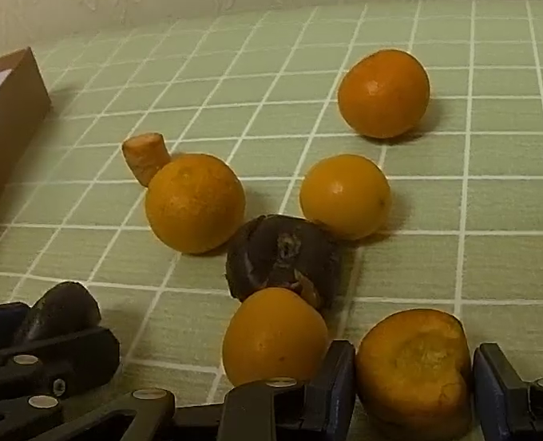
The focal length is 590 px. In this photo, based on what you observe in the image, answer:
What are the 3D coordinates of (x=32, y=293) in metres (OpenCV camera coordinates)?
(-0.108, 0.032, 0.251)

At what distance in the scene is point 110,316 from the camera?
8.99 inches

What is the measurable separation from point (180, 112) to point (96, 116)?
0.07 m

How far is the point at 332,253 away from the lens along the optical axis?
0.20m

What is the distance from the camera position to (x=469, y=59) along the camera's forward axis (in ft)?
1.05

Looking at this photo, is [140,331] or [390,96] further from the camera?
[390,96]

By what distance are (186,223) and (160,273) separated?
2.8 centimetres

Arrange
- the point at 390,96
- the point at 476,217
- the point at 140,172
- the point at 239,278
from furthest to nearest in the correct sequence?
the point at 140,172
the point at 390,96
the point at 476,217
the point at 239,278

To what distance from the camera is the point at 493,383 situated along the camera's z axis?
0.11m

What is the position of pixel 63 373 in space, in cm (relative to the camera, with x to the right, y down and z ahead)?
(-6.3, 4.4, 16.5)

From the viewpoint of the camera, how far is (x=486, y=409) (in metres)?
0.11

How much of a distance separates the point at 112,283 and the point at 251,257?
0.250ft

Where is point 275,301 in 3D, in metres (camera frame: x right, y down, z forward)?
(0.001, 0.024, 0.174)

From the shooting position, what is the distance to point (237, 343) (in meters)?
0.17

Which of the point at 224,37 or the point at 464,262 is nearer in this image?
the point at 464,262

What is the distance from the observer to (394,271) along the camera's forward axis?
0.21m

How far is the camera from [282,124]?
307 mm

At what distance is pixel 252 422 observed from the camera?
85 millimetres

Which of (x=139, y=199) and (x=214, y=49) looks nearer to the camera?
(x=139, y=199)

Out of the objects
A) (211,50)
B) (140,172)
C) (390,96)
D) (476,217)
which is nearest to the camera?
(476,217)

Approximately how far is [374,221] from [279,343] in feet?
0.22

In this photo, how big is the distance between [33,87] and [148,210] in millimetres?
200

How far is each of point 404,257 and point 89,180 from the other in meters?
0.18
